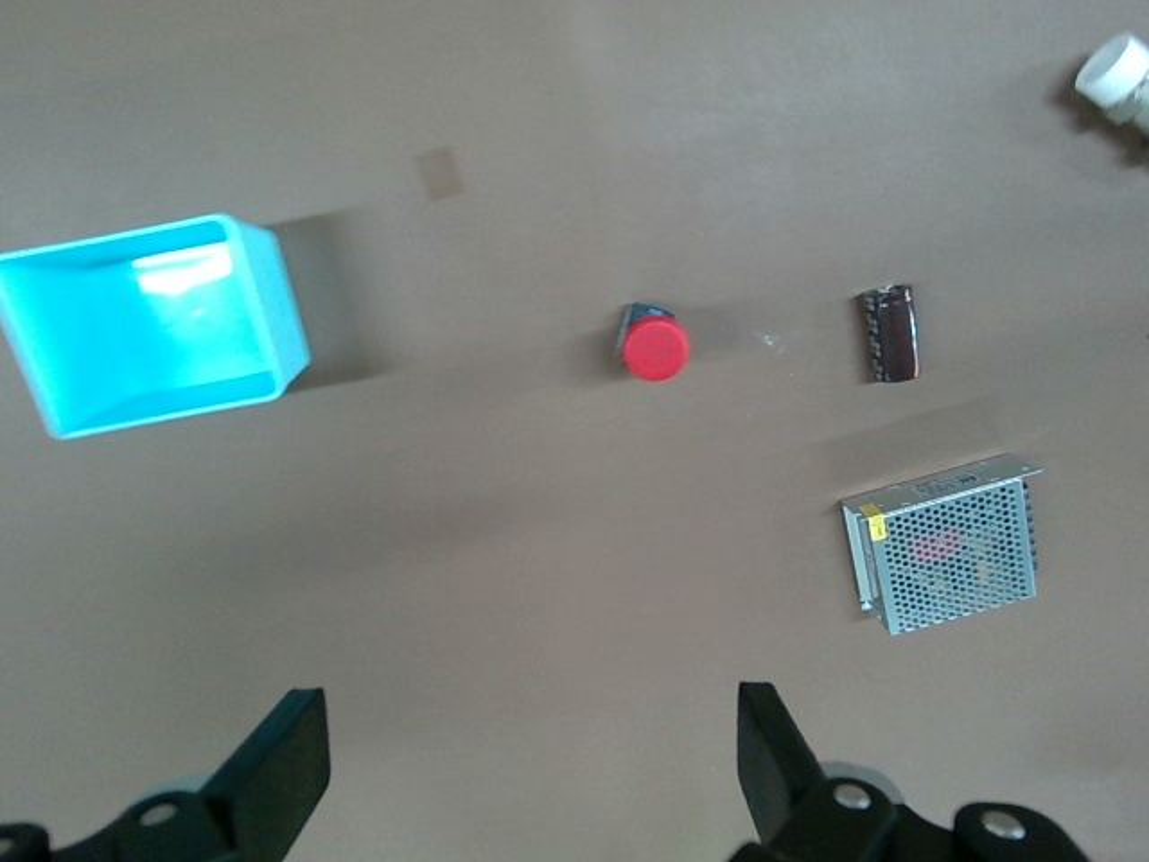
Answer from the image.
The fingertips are 0.341 meters off the table.
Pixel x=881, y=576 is 0.036 meters above the table.
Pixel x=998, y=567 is 0.037 meters above the table.
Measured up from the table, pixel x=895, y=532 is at 0.037 meters.
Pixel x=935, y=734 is 0.000 meters above the table.
